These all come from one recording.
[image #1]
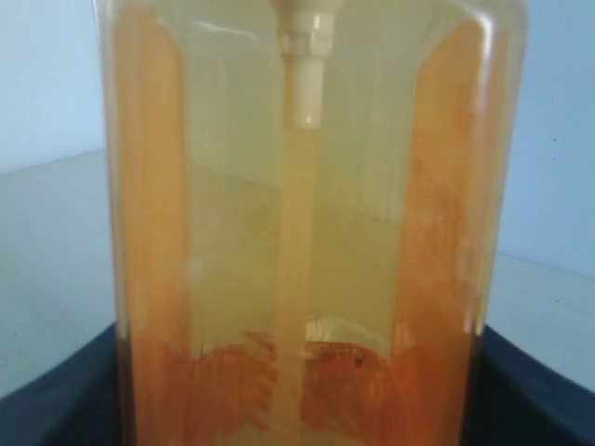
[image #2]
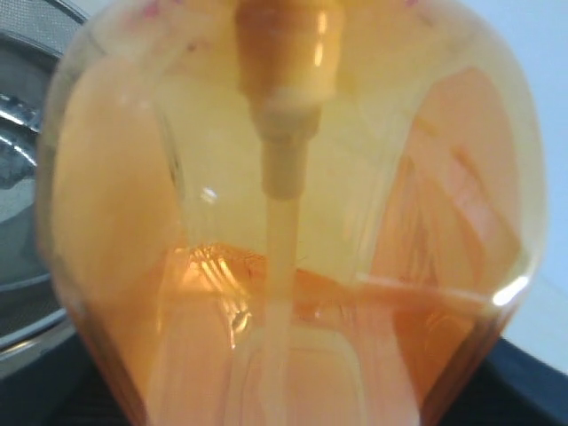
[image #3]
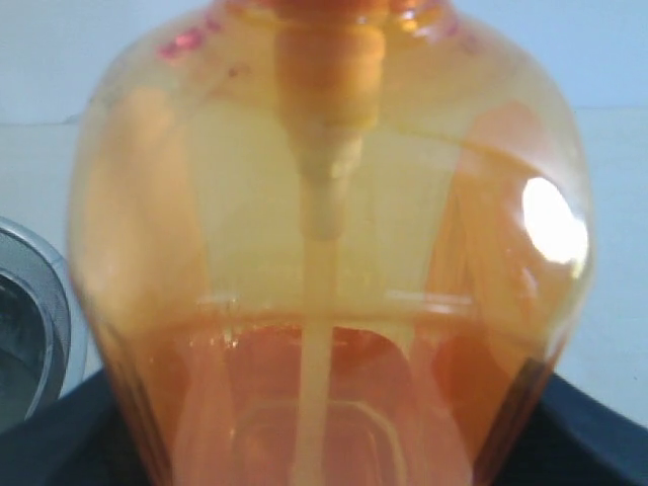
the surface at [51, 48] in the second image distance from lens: 21.7 centimeters
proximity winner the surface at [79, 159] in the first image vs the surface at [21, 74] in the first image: The surface at [21, 74] in the first image
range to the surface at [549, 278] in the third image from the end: 38.3 centimeters
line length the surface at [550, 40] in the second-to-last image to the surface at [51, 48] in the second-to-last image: 38.1 centimeters
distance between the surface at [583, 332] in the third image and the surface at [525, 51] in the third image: 28.0 centimeters
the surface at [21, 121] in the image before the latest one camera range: 21.0 centimeters
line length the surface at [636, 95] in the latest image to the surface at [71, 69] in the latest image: 53.5 centimeters
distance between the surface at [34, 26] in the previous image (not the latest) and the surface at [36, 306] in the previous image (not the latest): 15.2 centimeters
